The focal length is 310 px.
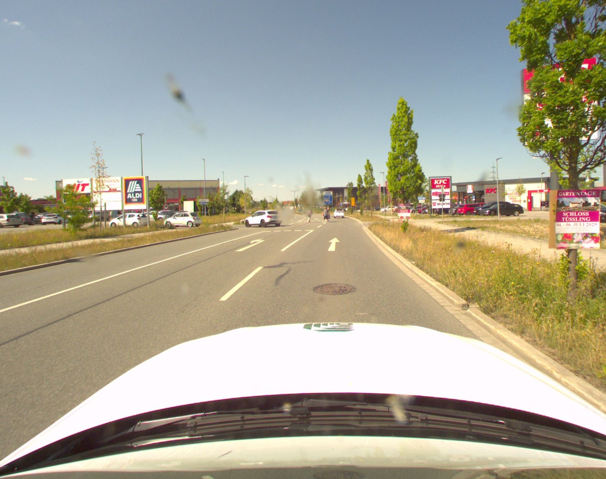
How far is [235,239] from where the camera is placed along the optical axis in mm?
16826

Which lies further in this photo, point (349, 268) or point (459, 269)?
point (349, 268)

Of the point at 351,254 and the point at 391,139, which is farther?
the point at 391,139

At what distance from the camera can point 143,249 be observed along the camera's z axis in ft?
46.8

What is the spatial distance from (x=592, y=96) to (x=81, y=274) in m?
11.2

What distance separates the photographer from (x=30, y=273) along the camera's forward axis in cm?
952

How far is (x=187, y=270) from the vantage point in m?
8.20

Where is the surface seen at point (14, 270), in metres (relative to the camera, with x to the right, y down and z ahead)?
(-8.23, 0.82, 9.54)

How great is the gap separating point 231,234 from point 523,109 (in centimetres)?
1880

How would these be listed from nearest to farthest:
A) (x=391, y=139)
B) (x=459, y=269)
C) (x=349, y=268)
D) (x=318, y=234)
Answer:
(x=459, y=269) → (x=349, y=268) → (x=391, y=139) → (x=318, y=234)

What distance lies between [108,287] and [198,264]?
8.36 feet

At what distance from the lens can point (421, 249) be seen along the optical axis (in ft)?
28.3

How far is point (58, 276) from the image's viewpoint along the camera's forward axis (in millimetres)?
8522

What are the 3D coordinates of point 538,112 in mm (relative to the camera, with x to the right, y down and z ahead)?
(3385, -1792, 3987)

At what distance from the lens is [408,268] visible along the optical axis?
291 inches

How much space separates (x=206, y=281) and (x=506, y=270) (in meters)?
5.66

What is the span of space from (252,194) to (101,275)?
7045cm

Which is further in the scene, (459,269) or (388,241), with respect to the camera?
(388,241)

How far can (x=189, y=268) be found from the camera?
8.49 m

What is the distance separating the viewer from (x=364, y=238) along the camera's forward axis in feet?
50.4

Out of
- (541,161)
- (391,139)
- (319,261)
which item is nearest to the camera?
(541,161)

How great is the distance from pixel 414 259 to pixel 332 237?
8048mm

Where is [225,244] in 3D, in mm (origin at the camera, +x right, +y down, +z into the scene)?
(-3487, 193, 14271)
